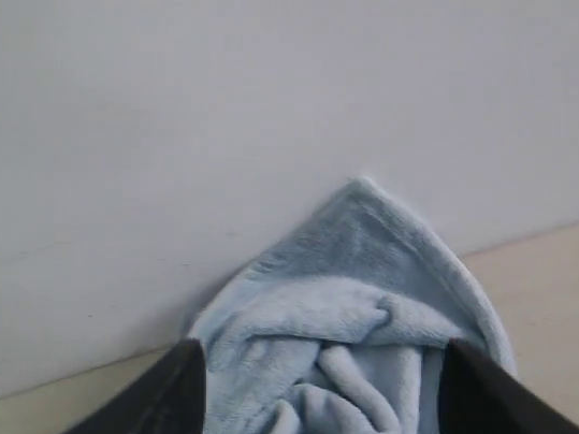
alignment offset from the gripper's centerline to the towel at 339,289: Right: 0.6 in, down: 4.9 in.
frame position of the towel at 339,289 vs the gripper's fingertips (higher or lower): Higher.
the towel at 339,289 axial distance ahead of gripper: 11.6 in.
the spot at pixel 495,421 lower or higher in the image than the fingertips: Lower.
